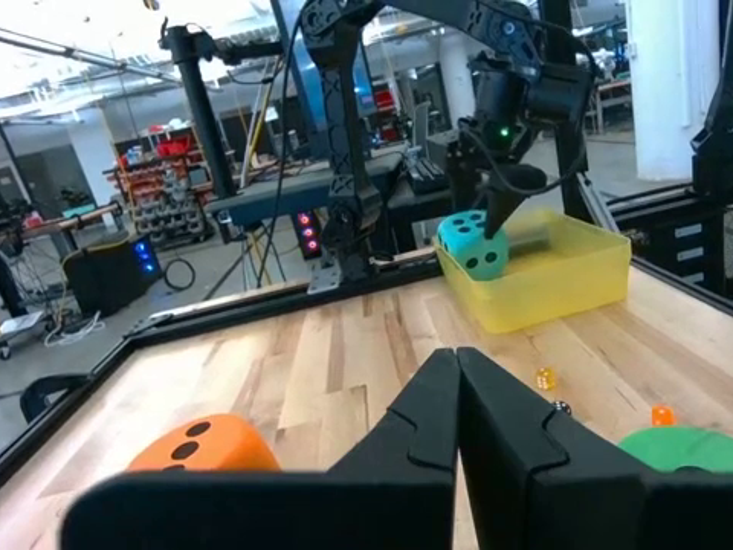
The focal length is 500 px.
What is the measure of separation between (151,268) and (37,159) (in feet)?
4.78

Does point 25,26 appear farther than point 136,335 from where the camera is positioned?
Yes

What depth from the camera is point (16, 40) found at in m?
4.50

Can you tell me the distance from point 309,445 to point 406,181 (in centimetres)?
93.5

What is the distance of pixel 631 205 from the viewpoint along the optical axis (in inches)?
31.38

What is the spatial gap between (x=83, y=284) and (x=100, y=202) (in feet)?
3.64

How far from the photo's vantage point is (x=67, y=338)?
412.5 centimetres

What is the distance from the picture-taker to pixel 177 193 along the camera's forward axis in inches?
195.57

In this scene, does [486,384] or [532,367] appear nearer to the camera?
[486,384]

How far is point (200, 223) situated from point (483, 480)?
532.9 centimetres

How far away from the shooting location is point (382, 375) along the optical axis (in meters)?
0.52

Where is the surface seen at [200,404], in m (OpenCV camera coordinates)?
(-0.182, 0.143, 0.563)

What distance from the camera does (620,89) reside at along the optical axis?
16.730 feet

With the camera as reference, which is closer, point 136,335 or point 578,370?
point 578,370

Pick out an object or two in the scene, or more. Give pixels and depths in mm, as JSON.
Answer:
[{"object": "yellow bin", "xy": [568, 274], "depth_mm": 518}]

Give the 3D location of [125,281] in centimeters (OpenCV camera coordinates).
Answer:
(-210.5, 6.2, 454.7)

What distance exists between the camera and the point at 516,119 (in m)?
0.60

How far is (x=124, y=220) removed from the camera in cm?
504.6
